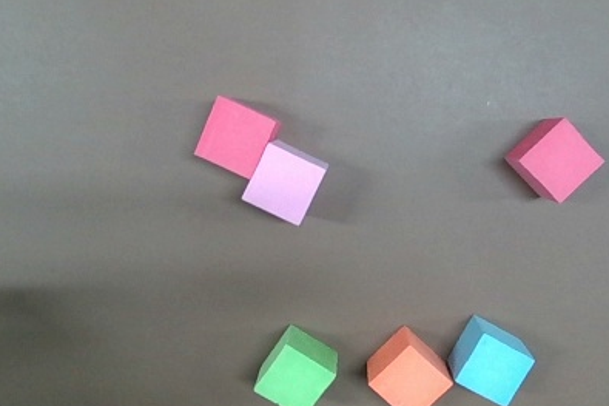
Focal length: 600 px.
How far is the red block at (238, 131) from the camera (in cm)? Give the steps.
Real size ~ 5.9 cm
Edge pixels: (224, 166), (249, 108)
Size in pixels = sqrt((249 - 224)**2 + (166 - 108)**2) = 63 px
Distance from the camera = focal length * real size / size in pixels = 600 * 5.9 / 63 = 56.2 cm
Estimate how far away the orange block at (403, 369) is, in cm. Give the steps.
Real size ~ 7.6 cm
Edge pixels: (380, 347), (434, 400)
Size in pixels = sqrt((434 - 380)**2 + (400 - 347)**2) = 76 px
Distance from the camera = focal length * real size / size in pixels = 600 * 7.6 / 76 = 60.0 cm
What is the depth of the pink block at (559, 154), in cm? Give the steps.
Real size ~ 6.5 cm
Edge pixels: (529, 184), (580, 134)
Size in pixels = sqrt((580 - 529)**2 + (184 - 134)**2) = 71 px
Distance from the camera = focal length * real size / size in pixels = 600 * 6.5 / 71 = 54.9 cm
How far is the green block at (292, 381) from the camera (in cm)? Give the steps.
Real size ~ 7.5 cm
Edge pixels: (277, 404), (319, 341)
Size in pixels = sqrt((319 - 277)**2 + (404 - 341)**2) = 76 px
Distance from the camera = focal length * real size / size in pixels = 600 * 7.5 / 76 = 59.2 cm
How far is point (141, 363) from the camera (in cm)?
64.4
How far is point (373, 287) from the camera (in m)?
0.638
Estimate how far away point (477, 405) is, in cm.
66.0
